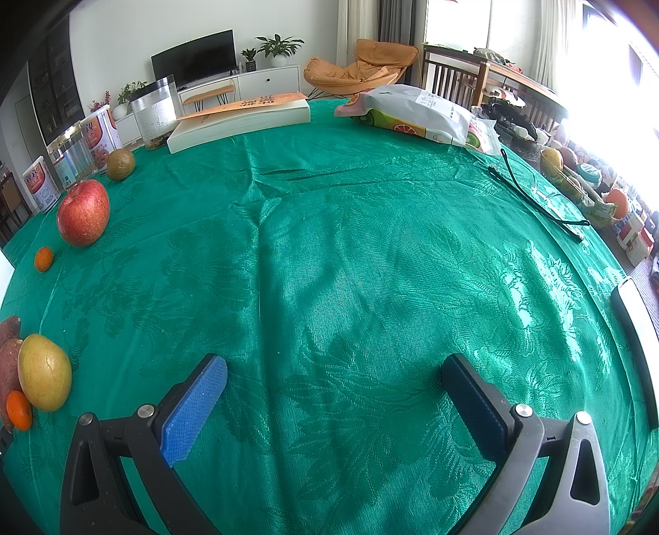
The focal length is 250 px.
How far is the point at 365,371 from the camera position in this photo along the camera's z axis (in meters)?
0.110

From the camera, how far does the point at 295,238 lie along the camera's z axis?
159mm

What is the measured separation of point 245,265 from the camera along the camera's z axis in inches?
5.79

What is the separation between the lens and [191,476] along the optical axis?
0.251ft

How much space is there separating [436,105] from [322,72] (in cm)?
173.7

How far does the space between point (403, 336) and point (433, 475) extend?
0.070 meters

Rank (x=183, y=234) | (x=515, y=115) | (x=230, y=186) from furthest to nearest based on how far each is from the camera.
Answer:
(x=515, y=115) > (x=230, y=186) > (x=183, y=234)

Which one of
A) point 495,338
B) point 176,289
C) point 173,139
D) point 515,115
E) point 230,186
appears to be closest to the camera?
point 495,338

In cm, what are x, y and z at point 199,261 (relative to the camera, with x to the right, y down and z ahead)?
(-8.7, -1.4, 15.0)

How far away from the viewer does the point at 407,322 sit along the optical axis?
12.5 centimetres

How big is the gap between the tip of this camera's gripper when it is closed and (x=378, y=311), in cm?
3.1

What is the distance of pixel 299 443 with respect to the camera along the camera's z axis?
91 mm

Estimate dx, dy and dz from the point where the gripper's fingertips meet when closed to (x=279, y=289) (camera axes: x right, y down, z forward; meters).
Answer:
(-0.030, -0.033, 0.007)

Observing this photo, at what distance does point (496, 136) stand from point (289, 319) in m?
0.362

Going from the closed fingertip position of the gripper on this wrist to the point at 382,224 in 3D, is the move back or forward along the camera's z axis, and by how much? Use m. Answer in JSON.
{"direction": "forward", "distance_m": 0.038}

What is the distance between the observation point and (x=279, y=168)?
0.214 meters

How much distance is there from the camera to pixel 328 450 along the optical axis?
8.9 cm

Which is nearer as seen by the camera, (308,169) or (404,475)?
(404,475)

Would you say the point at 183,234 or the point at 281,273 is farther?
the point at 183,234

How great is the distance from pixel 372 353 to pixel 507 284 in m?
0.103

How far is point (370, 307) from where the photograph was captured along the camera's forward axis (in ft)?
0.425

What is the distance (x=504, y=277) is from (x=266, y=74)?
2.714 m

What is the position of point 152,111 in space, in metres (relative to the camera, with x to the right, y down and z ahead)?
(-0.286, -0.272, 0.252)

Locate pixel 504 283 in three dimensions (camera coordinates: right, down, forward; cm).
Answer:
(11.2, 0.0, 13.8)

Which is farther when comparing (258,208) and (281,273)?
(258,208)

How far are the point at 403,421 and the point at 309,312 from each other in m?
0.070

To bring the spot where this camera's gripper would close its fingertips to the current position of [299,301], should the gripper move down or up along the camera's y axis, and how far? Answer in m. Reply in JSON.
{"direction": "up", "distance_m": 0.027}
